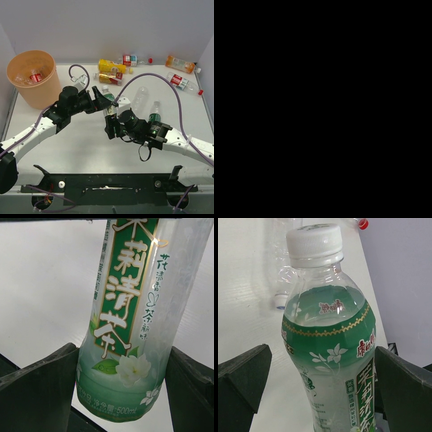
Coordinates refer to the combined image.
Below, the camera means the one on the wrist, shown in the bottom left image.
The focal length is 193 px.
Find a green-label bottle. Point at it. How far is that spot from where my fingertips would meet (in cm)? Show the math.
Where the fingertips would meet: at (120, 347), depth: about 14.9 cm
Green-label bottle: at (137, 320), depth: about 9.8 cm
Ahead = object depth - fingertip depth = 9.8 - 14.9 = -5.1 cm
Right of the fingertips: about 0.9 cm
Down from the fingertips: about -2.0 cm
Distance = sqrt(ahead^2 + right^2 + down^2) = sqrt((-5.1)^2 + 0.9^2 + (-2.0)^2) = 5.6 cm
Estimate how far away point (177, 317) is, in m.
0.108
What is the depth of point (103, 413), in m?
0.114
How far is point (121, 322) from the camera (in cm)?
9.9
